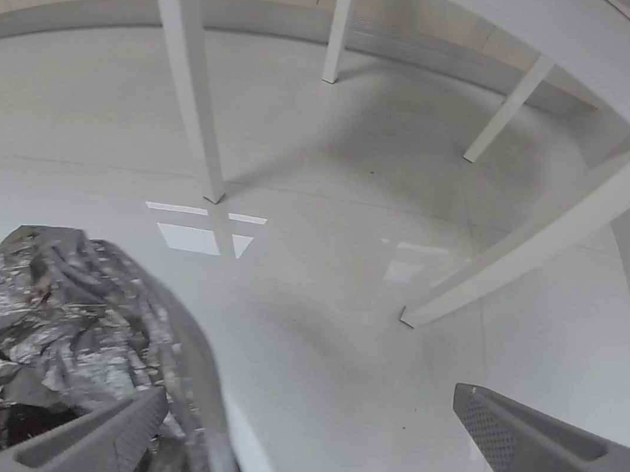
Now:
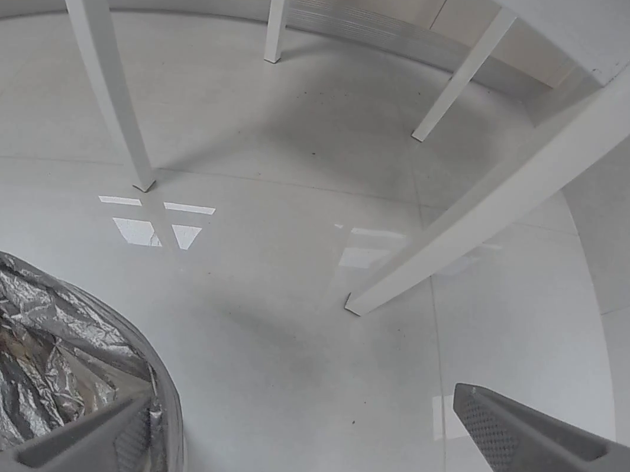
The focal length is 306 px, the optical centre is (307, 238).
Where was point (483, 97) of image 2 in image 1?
[530, 117]
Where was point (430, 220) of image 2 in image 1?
[480, 239]
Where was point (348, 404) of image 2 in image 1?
[399, 411]
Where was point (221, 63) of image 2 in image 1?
[282, 82]
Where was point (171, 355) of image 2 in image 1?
[237, 356]
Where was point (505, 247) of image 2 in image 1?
[550, 268]
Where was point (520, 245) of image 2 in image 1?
[564, 266]
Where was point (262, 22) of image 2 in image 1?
[321, 43]
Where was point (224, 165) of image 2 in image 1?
[289, 181]
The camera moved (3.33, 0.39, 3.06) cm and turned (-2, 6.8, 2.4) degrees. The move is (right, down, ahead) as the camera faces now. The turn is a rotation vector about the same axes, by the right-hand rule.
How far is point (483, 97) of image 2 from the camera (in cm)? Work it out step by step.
In image 1: (530, 117)
Lens distortion: too large to triangulate
Estimated depth: about 71.1 cm
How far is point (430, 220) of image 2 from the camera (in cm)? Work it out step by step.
In image 1: (480, 239)
Lens distortion: too large to triangulate
Estimated depth: about 48.5 cm
